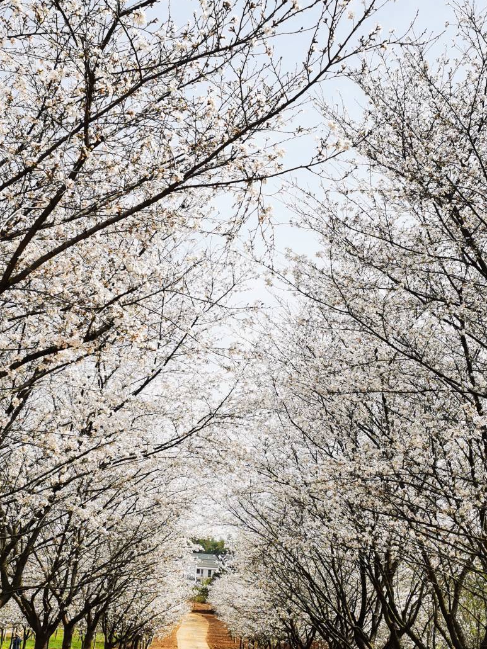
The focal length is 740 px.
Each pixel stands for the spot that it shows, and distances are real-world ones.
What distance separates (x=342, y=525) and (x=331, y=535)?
6.35 feet

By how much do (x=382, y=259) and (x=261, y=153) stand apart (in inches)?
178

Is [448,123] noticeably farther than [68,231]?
Yes

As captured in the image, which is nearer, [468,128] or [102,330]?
[102,330]

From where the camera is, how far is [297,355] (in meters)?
12.4

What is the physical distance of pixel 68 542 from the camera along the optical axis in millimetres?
12721

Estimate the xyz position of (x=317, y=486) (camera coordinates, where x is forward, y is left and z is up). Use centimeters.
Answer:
(868, -86, -190)

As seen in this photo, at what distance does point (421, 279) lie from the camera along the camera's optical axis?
846 cm

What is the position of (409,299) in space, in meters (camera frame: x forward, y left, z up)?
(8.51, -1.86, 0.27)

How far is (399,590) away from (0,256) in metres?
25.0

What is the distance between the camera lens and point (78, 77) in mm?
4416

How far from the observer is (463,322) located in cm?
817

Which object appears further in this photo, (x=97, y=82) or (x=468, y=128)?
(x=468, y=128)

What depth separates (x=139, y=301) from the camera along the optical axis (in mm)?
5681

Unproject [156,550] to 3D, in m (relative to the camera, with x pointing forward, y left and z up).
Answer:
(22.54, 2.69, -7.01)

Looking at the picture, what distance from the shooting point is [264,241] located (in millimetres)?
4673

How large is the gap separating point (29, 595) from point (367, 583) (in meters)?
10.3

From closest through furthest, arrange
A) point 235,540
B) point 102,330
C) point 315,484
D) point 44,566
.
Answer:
point 102,330 → point 315,484 → point 44,566 → point 235,540

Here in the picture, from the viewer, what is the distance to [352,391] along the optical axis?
32.5 ft

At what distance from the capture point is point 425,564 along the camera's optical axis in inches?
404

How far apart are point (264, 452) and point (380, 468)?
7.08m

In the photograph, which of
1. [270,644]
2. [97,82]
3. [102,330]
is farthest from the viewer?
[270,644]

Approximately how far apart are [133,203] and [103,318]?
2.91 ft
